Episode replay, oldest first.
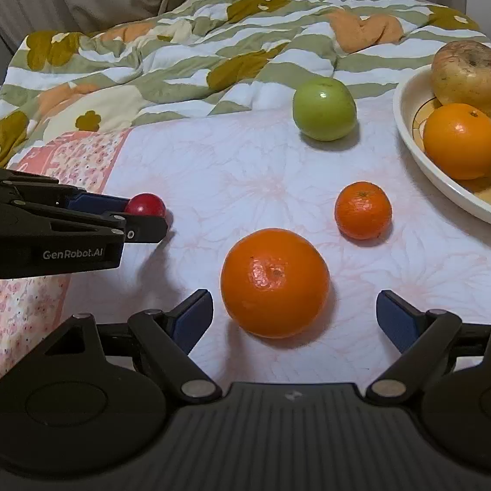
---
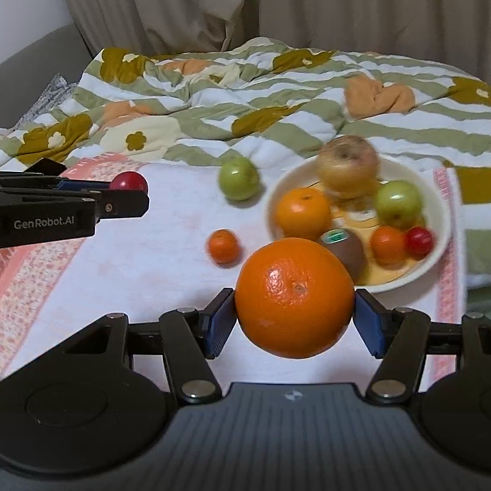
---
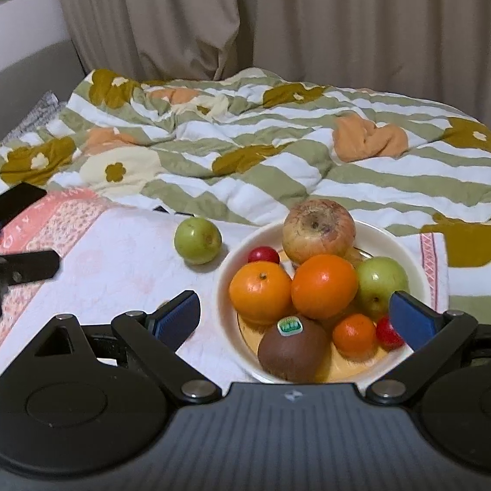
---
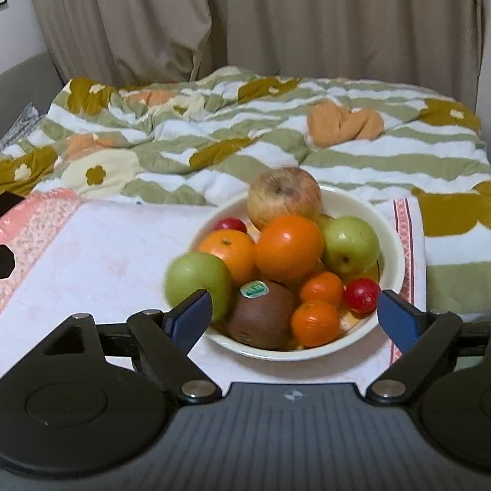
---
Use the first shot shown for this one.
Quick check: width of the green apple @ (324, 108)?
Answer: about 5.0 cm
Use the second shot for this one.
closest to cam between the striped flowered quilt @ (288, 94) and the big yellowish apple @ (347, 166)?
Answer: the big yellowish apple
